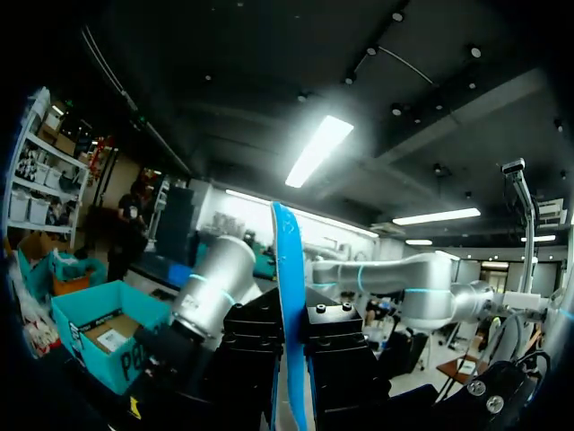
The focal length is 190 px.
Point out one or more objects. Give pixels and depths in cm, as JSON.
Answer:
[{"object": "insole", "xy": [290, 296], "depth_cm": 9.3}]

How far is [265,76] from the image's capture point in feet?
6.534

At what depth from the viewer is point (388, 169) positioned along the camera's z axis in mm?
2993

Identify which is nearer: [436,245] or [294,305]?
[294,305]

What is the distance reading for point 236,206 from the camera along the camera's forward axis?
6.326m

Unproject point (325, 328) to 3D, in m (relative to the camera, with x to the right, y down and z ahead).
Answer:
(0.014, 0.051, 0.081)

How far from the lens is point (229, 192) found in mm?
6270

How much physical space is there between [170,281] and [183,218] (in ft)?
2.044

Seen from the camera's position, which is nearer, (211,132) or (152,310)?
(152,310)

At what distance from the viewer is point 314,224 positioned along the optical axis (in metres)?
6.431

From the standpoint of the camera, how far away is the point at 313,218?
6422 mm

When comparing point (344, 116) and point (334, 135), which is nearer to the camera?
point (334, 135)

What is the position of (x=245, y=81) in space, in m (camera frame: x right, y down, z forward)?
(-0.723, -2.035, 2.106)

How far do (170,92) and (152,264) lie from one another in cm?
291.5

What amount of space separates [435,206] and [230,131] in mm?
5389

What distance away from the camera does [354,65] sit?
1514 mm

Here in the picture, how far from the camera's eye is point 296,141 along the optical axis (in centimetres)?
356.7

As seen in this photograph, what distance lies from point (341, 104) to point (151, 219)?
4000 millimetres
